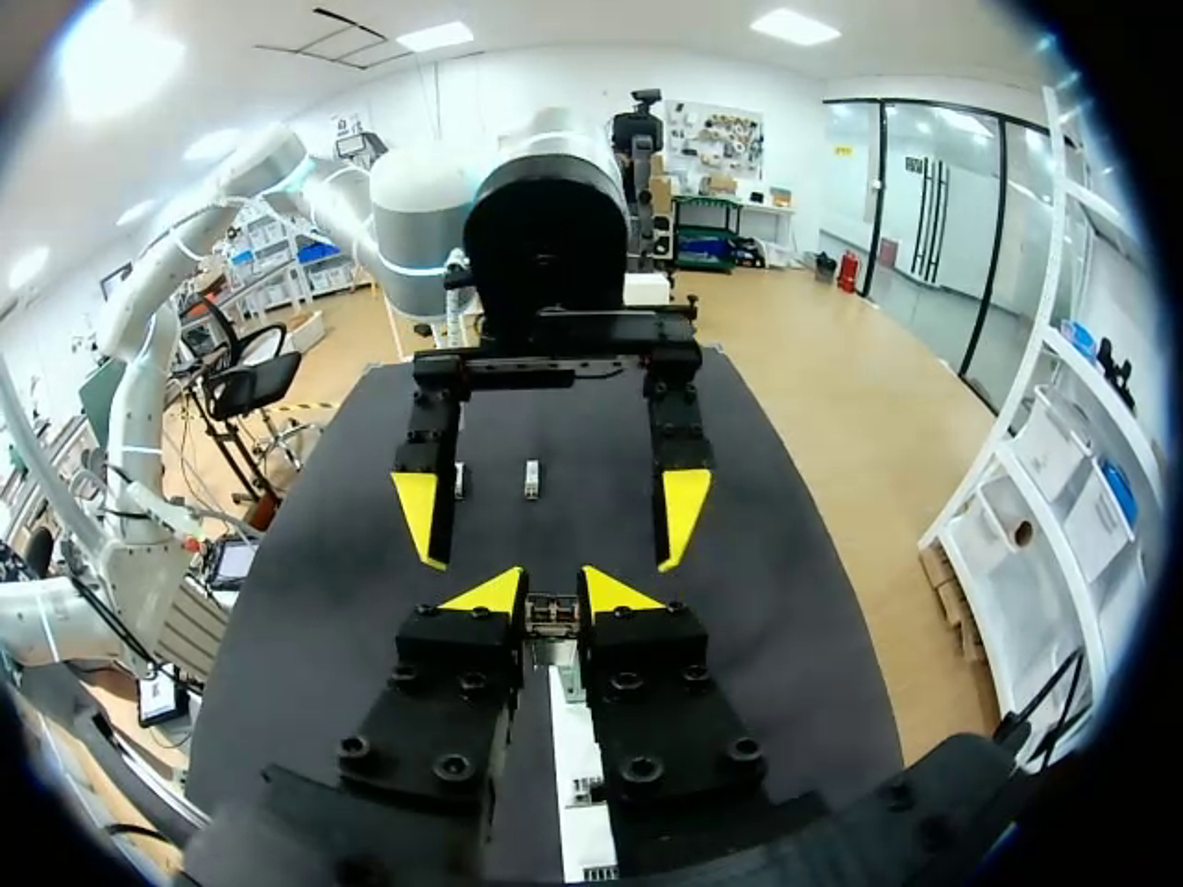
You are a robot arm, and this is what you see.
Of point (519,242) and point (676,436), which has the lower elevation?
Point (676,436).
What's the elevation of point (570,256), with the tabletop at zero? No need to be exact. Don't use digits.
Twenty-eight centimetres.
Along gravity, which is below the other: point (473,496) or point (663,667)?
Point (473,496).
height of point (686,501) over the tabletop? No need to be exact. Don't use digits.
Twenty-one centimetres.
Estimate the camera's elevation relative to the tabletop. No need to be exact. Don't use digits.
Thirty-two centimetres.
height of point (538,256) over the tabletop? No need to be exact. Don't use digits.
Twenty-nine centimetres.
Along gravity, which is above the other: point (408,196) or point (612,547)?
Point (408,196).
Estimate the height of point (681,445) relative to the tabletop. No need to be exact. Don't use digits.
Twenty-two centimetres.
